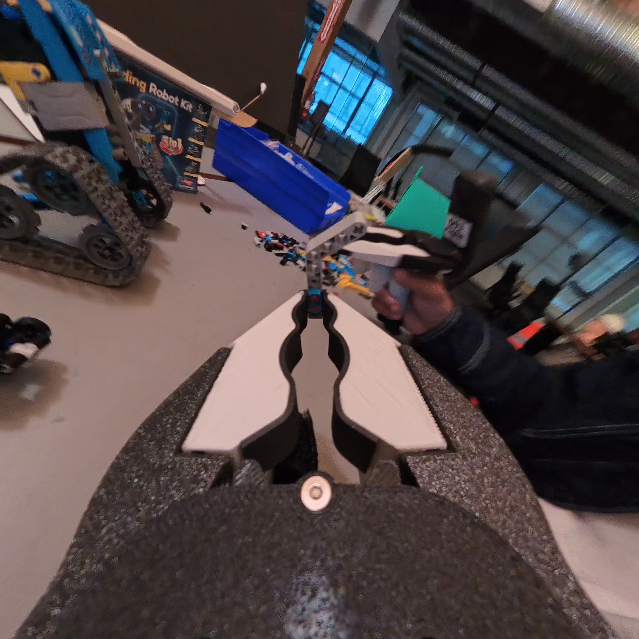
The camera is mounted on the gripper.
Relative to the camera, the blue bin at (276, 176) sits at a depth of 21.9 inches.
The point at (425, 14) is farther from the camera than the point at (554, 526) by 146.4 inches.
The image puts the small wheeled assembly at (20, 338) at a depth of 5.4 inches.
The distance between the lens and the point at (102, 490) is 2.2 inches.
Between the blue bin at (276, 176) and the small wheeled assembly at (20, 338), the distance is 20.7 inches.
